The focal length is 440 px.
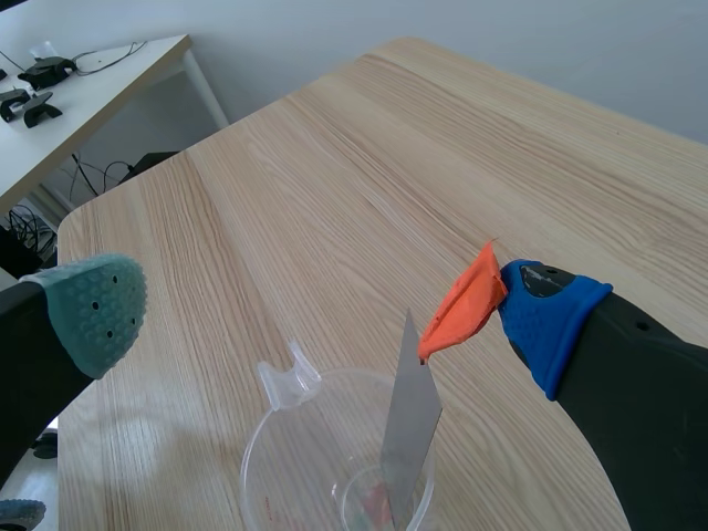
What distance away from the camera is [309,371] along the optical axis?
33.7 cm

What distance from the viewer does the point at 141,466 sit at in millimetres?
325

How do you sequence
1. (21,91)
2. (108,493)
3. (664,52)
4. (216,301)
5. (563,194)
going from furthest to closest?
(21,91), (664,52), (216,301), (563,194), (108,493)

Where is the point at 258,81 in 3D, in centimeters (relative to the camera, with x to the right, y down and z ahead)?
(-22.8, -40.4, 95.5)

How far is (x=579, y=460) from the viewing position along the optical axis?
0.814ft

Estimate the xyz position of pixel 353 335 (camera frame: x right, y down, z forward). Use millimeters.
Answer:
(-6, 58, 349)

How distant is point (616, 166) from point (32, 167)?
31.68 inches

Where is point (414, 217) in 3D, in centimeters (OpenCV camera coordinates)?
(5.1, -4.4, 41.9)

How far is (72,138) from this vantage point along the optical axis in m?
0.720

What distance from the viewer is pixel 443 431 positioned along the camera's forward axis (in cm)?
28.2

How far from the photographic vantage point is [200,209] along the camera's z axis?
513 mm

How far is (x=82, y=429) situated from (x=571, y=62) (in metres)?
0.865

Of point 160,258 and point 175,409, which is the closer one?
point 175,409

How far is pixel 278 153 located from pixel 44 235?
1.607m

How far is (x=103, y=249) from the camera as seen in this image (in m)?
0.494

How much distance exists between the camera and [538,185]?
1.316 ft

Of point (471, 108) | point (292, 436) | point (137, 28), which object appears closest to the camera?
point (292, 436)

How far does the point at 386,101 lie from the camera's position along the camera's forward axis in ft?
1.881

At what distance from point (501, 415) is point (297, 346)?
166 mm

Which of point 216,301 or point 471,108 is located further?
point 471,108

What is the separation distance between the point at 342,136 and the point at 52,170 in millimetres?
505

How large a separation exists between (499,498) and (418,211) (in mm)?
257

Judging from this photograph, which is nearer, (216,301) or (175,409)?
(175,409)
